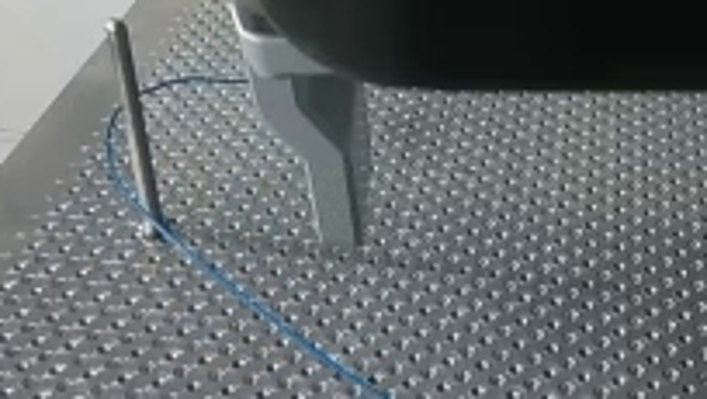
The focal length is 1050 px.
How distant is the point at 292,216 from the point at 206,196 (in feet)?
0.217

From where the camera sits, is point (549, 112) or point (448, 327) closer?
point (448, 327)

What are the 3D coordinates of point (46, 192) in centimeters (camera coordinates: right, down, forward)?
(-21.1, -0.5, 76.0)

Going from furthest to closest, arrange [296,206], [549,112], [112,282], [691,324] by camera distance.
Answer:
[549,112] → [296,206] → [112,282] → [691,324]

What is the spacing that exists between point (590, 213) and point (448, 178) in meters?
0.107

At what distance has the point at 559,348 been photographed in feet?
2.046

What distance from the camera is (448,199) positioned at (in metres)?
0.740

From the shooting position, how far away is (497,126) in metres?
0.808

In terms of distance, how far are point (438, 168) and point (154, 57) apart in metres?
0.282

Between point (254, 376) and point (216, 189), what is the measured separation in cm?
18.3

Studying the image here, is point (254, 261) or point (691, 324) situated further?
point (254, 261)

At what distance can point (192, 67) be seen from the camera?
889 millimetres

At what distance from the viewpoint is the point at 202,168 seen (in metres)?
0.777

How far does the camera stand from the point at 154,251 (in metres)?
0.707

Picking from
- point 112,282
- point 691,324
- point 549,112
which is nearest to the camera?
point 691,324

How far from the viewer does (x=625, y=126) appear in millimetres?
803

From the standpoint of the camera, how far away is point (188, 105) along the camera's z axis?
0.844m

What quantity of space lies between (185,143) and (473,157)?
0.215 meters

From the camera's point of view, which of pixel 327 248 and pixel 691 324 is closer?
pixel 691 324

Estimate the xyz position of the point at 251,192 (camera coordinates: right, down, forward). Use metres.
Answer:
(-0.071, -0.005, 0.753)

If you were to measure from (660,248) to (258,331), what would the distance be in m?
0.269

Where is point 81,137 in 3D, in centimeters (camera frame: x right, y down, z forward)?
(-20.1, -4.7, 81.3)

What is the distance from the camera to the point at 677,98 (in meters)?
0.834
